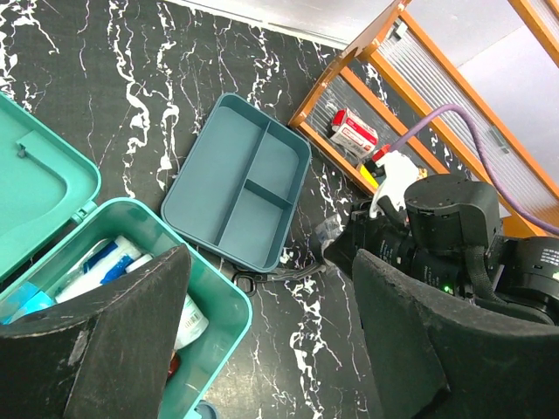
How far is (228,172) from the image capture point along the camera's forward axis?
46.2 cm

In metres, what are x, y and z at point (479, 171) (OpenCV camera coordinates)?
(0.292, -0.057, 0.482)

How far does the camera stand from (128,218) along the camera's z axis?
30.7cm

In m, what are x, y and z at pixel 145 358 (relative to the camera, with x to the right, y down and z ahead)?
(-0.038, 0.043, 0.101)

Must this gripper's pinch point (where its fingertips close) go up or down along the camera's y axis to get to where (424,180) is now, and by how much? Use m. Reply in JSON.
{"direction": "up", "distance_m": 0.048}

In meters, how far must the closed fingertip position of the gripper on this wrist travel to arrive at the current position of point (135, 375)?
0.071

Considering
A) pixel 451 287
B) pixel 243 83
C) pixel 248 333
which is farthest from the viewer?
pixel 243 83

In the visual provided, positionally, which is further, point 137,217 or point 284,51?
point 284,51

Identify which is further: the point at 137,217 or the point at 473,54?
the point at 473,54

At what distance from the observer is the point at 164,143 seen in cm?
43.1

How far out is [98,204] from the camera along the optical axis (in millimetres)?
376

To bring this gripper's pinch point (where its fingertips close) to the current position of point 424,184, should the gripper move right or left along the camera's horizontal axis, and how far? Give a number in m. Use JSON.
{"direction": "right", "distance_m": 0.140}

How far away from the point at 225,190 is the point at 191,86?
155 millimetres

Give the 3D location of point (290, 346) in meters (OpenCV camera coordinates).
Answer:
(0.022, 0.175, 0.443)

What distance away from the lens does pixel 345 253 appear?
1.459ft

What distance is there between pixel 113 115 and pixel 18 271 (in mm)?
210

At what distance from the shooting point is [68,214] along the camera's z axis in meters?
0.260

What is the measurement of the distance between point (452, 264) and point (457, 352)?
281mm

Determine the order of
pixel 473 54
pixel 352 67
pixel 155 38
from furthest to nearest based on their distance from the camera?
pixel 473 54, pixel 352 67, pixel 155 38

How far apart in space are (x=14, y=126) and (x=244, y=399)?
36.2 centimetres

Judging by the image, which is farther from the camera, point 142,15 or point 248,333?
point 142,15

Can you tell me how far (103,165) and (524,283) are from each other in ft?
1.396

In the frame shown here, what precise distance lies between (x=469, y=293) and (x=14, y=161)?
1.362ft

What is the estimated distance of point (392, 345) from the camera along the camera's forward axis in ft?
0.319

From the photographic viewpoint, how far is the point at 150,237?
32.3 centimetres

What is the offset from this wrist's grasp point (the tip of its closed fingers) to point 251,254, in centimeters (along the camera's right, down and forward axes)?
(-2.7, 3.6, 29.3)

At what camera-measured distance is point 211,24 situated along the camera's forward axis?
51.7cm
